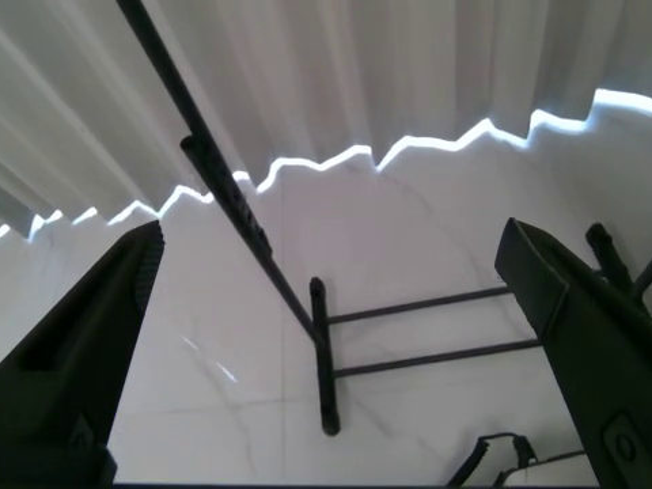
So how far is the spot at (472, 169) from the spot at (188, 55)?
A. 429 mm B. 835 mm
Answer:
B.
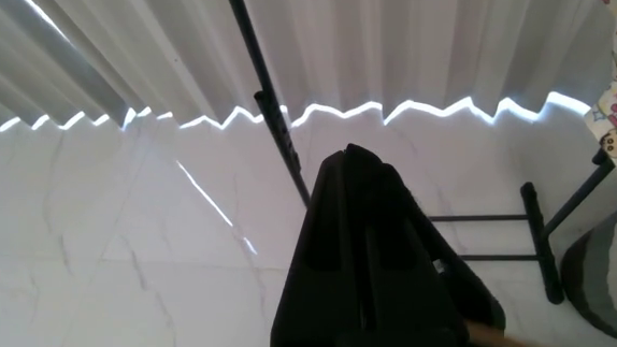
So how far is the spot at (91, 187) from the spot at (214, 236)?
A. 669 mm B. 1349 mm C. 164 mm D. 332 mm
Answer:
A.
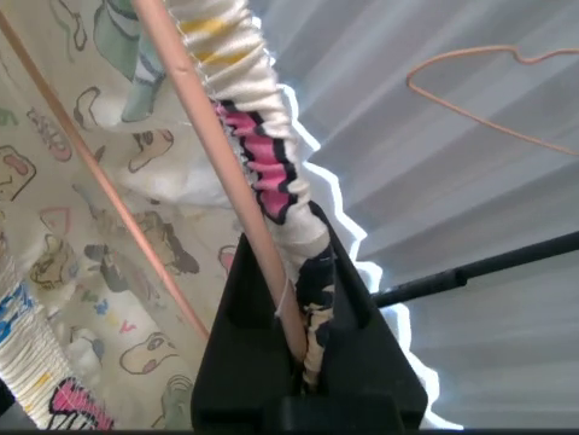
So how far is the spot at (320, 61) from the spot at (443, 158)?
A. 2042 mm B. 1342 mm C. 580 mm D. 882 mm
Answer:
C.
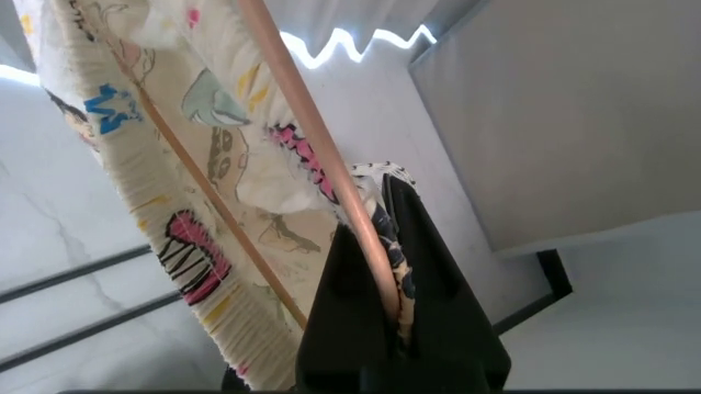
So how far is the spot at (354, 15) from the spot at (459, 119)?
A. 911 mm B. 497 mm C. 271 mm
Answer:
B.
